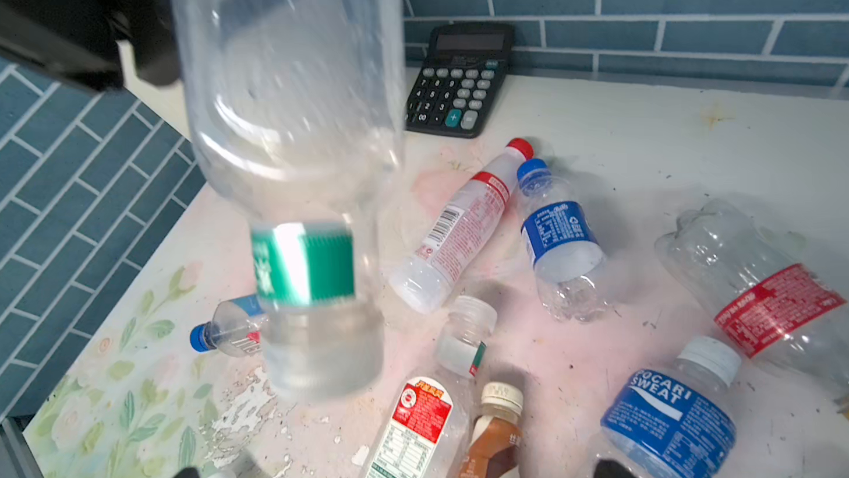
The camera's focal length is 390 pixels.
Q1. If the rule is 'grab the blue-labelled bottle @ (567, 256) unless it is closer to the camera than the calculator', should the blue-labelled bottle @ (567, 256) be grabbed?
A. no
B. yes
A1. A

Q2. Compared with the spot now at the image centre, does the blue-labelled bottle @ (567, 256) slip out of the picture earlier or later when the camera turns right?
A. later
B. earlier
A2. A

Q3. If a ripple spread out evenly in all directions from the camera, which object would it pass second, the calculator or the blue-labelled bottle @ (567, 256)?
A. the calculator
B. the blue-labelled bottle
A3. A

